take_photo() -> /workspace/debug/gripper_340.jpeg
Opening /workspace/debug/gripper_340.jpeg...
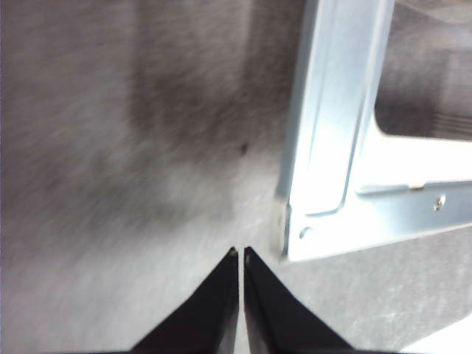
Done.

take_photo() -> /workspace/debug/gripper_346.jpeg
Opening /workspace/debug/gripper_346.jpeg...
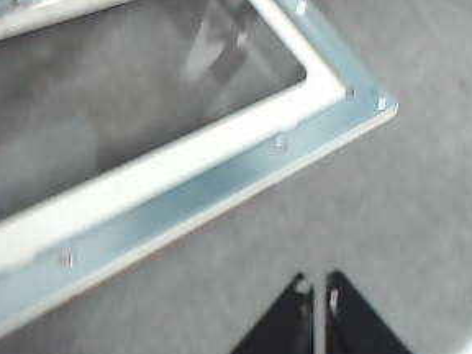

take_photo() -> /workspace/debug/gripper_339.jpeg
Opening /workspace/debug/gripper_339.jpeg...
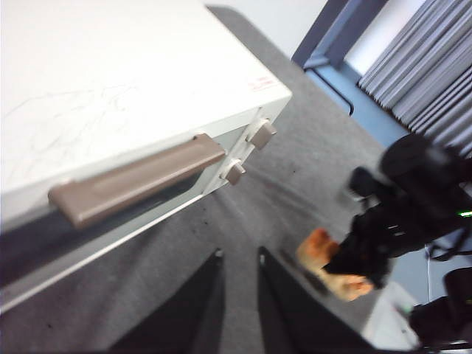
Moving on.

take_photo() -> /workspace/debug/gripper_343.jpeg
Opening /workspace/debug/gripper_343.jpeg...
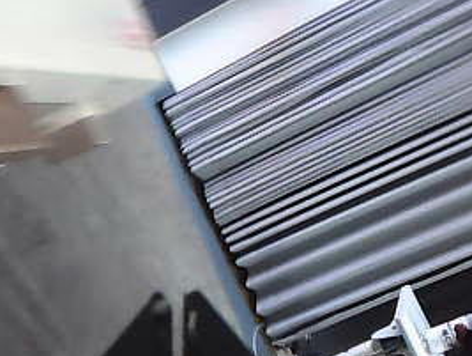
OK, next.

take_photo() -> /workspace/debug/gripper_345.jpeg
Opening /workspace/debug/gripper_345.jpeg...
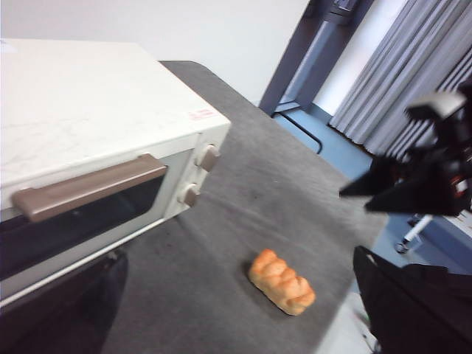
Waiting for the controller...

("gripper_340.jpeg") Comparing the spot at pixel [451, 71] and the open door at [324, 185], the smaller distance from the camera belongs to the open door at [324, 185].
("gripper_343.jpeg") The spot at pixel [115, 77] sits 35.1 centimetres from the camera.
